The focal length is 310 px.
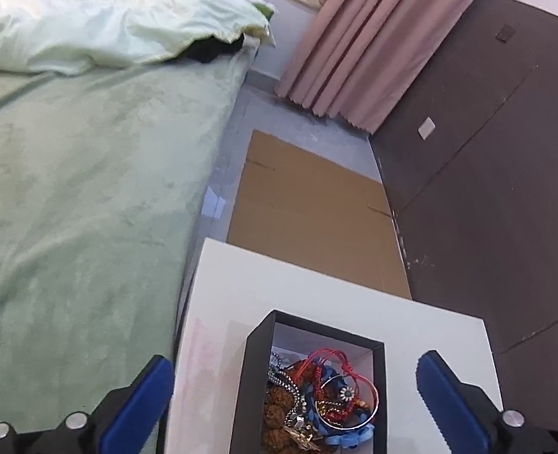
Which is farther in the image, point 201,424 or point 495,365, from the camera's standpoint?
point 495,365

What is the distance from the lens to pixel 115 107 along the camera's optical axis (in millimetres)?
389

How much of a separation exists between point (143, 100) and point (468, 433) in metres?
0.52

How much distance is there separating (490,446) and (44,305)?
28.7 centimetres

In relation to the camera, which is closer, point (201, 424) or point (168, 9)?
point (201, 424)

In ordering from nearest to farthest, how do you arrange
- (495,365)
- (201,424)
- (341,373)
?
(201,424) < (341,373) < (495,365)

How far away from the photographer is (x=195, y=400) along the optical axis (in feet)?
0.68

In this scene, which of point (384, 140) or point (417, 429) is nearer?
point (417, 429)

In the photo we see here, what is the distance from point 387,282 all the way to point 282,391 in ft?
3.11

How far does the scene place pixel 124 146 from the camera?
346 mm

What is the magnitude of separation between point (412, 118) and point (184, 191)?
1.41 m

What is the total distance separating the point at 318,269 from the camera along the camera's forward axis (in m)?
0.98

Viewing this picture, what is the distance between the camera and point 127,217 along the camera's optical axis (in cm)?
28.6

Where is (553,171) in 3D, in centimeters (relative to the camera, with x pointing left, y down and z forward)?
(-77.1, -19.1, 63.2)

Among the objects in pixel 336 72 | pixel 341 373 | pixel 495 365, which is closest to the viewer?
pixel 341 373

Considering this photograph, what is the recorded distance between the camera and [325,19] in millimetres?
1224

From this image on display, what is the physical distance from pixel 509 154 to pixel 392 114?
35.04 inches

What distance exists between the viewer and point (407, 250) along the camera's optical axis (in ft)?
3.88

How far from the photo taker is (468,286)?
0.84 meters

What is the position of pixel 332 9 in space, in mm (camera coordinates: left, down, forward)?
(-224, -1018, 1187)

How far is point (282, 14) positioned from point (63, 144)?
4.654 ft

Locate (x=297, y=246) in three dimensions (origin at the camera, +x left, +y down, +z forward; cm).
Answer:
(-6.0, 6.2, 99.9)

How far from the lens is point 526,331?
0.59 m
